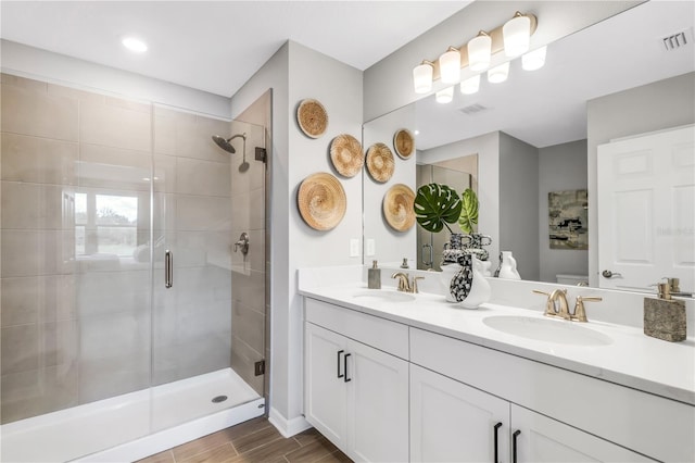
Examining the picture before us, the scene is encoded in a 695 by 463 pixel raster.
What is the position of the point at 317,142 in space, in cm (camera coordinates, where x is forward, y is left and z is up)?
(213, 20, 59)

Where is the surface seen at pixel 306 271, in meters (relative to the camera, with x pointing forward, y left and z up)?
(2.03, 0.26, -0.25)

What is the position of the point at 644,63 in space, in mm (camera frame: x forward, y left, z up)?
(1166, -1081, 611)

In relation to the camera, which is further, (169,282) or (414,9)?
(169,282)

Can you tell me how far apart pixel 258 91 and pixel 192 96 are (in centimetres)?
73

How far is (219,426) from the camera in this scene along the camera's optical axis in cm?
206

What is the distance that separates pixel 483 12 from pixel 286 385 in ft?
7.83

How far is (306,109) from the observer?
6.73ft

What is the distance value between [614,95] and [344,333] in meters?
1.54

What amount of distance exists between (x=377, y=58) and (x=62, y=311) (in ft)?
8.91

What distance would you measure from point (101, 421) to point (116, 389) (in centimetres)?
21

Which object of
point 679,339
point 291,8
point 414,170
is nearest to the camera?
point 679,339

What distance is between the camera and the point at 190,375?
2.38 meters

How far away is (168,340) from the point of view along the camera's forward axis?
92.4 inches

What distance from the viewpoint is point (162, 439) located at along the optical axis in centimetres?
188

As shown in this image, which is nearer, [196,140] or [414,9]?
[414,9]

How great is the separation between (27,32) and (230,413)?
2.66 m

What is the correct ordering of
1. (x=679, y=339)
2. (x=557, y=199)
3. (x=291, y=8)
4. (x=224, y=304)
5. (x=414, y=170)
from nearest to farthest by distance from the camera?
(x=679, y=339), (x=557, y=199), (x=291, y=8), (x=414, y=170), (x=224, y=304)

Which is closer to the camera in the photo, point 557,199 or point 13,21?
point 557,199

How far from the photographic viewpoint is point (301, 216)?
2033 millimetres

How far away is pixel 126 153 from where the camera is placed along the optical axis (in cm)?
220

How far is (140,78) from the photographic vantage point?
246 centimetres

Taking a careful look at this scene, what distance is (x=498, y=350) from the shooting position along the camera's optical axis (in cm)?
102
